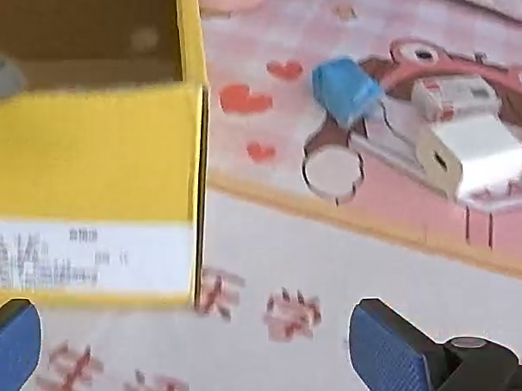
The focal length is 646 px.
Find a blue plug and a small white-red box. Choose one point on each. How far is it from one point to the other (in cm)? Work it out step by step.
Blue plug: at (344, 89), depth: about 38.3 cm
Small white-red box: at (453, 97), depth: about 38.7 cm
Offset across the image: about 7.4 cm
Depth offset = 38.7 - 38.3 = 0.4 cm
Total distance = sqrt(offset across the image^2 + depth offset^2) = sqrt(7.4^2 + 0.4^2) = 7.4 cm
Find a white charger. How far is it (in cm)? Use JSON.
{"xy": [473, 158], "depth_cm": 32.3}
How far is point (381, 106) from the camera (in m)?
0.401
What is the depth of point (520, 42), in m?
0.482
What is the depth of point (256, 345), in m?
0.265
